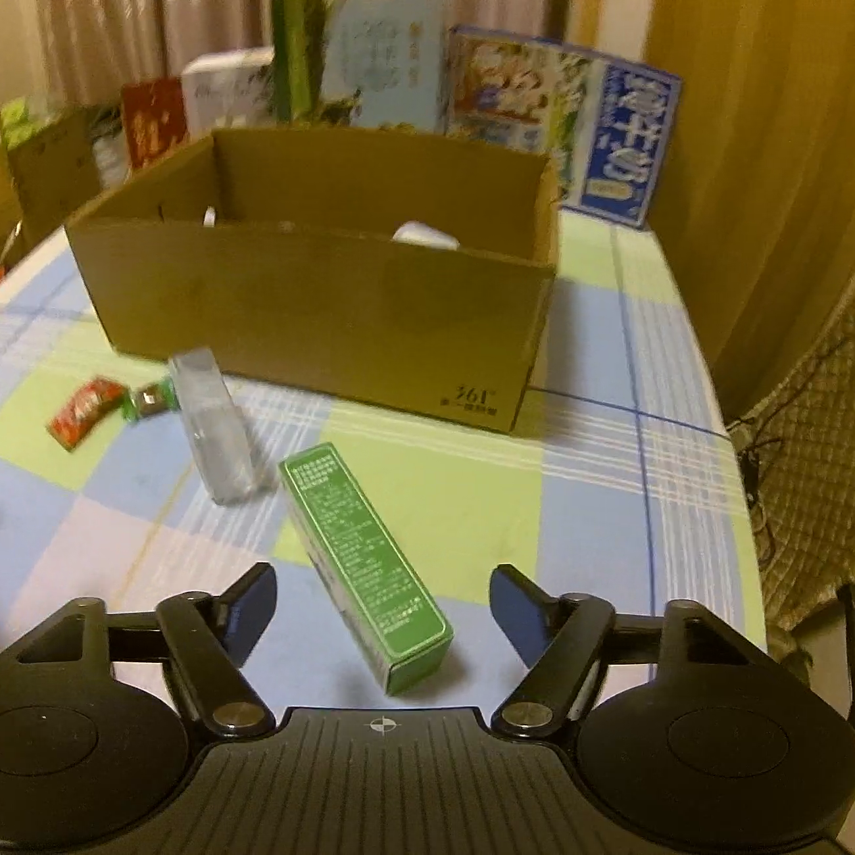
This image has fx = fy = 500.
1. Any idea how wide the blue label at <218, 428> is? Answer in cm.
Approximately 3.5 centimeters.
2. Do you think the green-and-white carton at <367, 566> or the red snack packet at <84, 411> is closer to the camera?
The green-and-white carton.
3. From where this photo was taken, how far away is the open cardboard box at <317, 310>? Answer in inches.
Approximately 11.3 inches.
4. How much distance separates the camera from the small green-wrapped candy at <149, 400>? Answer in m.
Approximately 0.330 meters.
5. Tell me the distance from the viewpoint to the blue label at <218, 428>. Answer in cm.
Approximately 26.0 centimeters.
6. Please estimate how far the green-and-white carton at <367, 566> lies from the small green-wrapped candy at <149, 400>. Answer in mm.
Approximately 222 millimeters.
